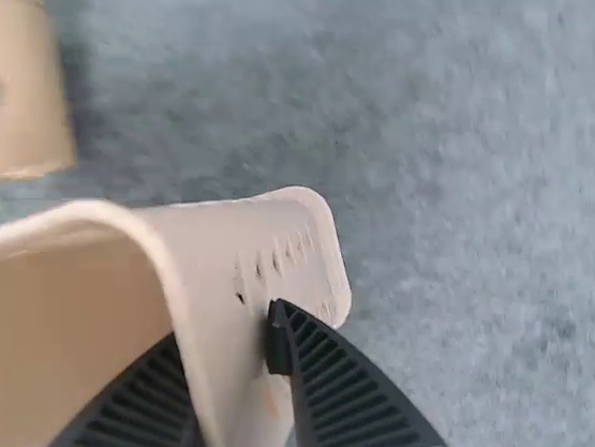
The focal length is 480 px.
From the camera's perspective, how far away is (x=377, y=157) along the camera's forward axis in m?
0.314

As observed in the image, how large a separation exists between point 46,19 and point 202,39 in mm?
90

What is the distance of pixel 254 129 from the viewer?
1.015 feet

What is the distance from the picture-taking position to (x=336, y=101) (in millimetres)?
316

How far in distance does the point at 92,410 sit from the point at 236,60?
0.266 metres

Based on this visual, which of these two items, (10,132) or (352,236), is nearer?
(10,132)

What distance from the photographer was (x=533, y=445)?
305 mm

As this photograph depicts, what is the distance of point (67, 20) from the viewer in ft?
1.010

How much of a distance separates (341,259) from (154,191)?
123 millimetres

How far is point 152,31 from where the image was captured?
312 millimetres

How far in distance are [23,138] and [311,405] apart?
0.221m

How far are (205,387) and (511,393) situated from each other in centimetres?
27.1

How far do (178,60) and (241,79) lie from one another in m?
0.042

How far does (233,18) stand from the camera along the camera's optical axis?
1.042ft

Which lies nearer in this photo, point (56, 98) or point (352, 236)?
point (56, 98)

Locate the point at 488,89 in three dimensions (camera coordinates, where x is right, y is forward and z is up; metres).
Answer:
(0.127, 0.327, 0.089)

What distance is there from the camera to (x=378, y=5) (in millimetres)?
327

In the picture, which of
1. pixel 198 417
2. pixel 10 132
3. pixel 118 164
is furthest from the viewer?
pixel 118 164

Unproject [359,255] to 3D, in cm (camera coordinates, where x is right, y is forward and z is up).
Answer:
(3.9, 30.6, -2.0)

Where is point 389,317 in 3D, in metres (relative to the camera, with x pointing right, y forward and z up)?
(0.058, 0.304, -0.060)

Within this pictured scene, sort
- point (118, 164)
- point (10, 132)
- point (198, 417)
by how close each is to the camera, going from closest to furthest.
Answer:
point (198, 417) < point (10, 132) < point (118, 164)

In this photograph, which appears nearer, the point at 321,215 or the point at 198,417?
the point at 198,417

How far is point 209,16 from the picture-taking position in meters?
0.317
